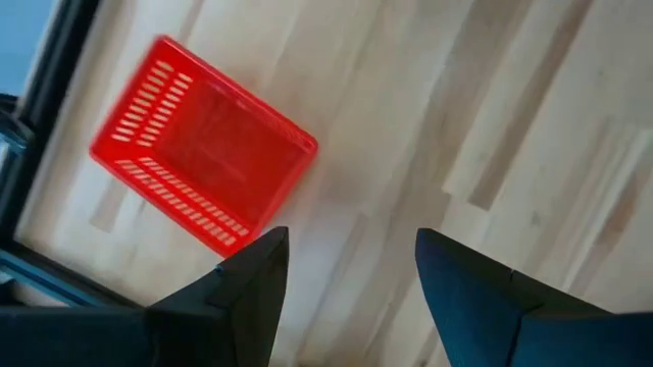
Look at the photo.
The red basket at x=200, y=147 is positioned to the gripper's left.
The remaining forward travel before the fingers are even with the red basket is 203 millimetres.
